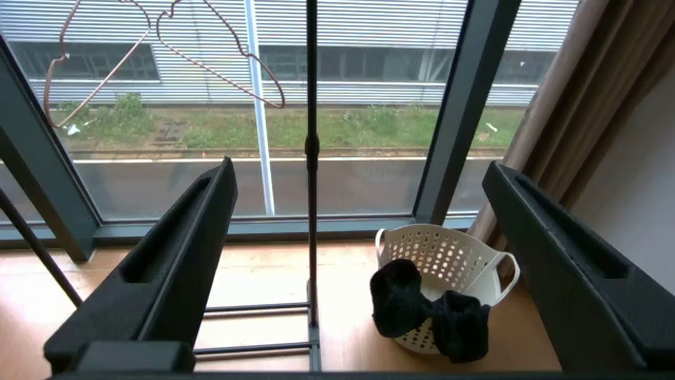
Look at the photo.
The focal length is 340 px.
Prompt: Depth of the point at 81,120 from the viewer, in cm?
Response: 97.1 cm.

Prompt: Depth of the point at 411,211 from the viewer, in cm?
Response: 129.3 cm.

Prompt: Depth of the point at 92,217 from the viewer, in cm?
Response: 113.9 cm.

